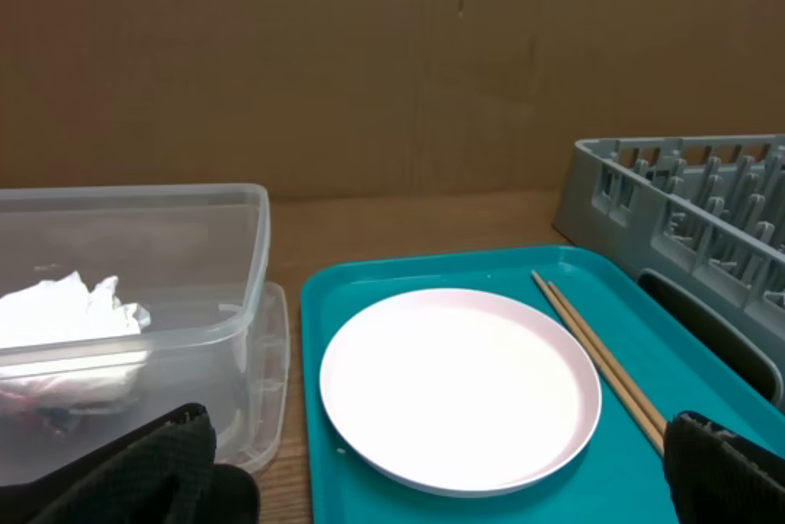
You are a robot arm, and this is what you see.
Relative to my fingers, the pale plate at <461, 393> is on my right.
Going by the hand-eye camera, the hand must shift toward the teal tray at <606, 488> down.
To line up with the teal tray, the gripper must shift right.
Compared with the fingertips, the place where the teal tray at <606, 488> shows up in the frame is lower.
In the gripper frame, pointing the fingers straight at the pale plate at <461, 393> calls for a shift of 14 mm right and 150 mm down.
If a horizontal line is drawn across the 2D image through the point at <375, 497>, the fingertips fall above it.
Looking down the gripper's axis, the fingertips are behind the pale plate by 181 mm.
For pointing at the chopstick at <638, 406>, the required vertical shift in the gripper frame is down.
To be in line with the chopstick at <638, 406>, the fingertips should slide 136 mm right.
